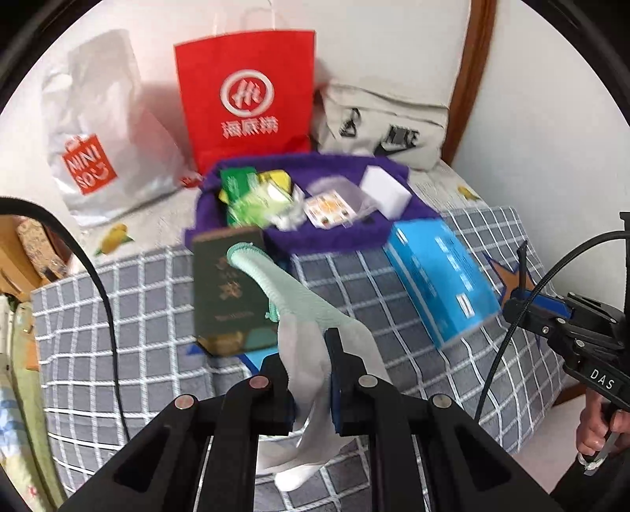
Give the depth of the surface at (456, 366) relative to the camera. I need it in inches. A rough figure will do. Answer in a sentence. From the lens, the surface at (456, 366) is about 9 in away.
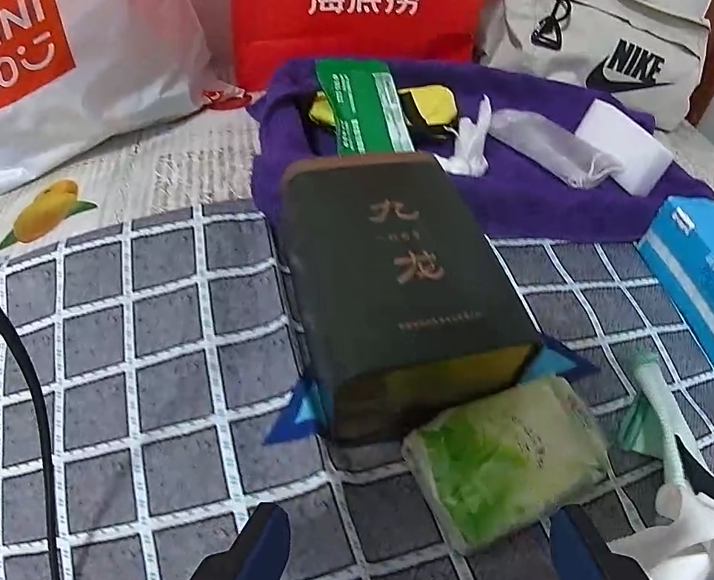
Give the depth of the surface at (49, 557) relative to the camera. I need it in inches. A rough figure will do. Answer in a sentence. From the lens, the surface at (49, 557) is about 5 in away.
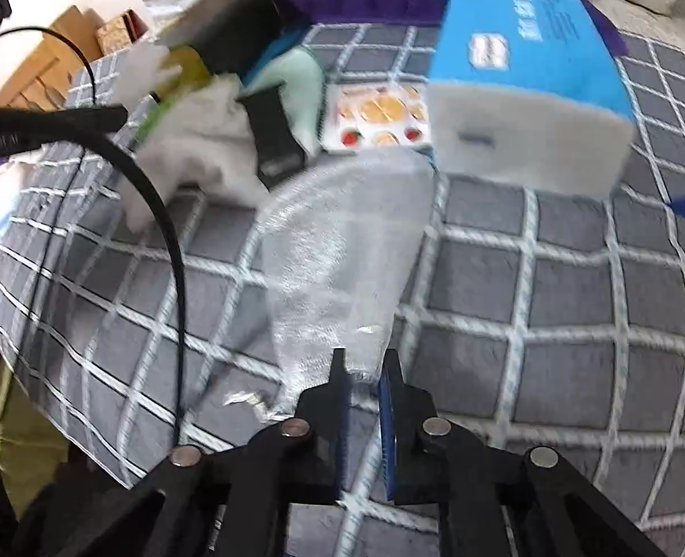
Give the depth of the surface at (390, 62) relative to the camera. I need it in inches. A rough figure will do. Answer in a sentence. From the lens, the surface at (390, 62) is about 8 in away.
